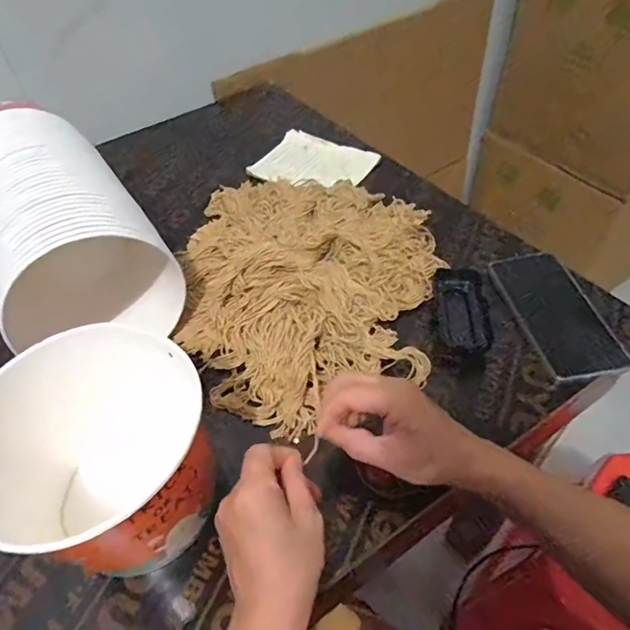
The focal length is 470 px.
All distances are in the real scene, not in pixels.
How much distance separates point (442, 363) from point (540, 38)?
1.00 meters

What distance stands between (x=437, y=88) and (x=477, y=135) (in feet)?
0.56

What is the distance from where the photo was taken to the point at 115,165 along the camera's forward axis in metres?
0.79

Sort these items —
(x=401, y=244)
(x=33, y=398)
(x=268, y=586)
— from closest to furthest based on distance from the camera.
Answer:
(x=268, y=586) < (x=33, y=398) < (x=401, y=244)

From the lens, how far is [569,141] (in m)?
1.18

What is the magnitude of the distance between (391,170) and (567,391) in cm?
39.8

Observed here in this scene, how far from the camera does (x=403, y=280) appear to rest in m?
0.53

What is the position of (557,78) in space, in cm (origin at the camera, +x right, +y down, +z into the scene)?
(55.1, -53.8, 111.4)

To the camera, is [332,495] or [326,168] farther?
[326,168]

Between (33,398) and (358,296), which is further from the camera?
(358,296)

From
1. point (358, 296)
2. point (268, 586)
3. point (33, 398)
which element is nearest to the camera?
point (268, 586)

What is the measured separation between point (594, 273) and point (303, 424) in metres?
1.22

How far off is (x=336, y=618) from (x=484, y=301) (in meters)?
0.39

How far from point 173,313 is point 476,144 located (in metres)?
1.19

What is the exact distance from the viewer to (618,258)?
1242 mm

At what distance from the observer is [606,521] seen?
34.2cm

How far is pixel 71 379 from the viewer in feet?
1.10

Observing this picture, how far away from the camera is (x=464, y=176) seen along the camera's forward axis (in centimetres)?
146.3

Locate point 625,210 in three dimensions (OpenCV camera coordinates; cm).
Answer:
(72.6, -24.3, 114.4)

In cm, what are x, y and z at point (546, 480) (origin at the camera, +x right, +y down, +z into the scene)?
(17.3, 12.4, 35.7)

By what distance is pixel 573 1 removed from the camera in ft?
3.28

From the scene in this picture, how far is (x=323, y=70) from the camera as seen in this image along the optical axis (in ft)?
5.09

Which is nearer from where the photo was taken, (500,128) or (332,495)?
(332,495)
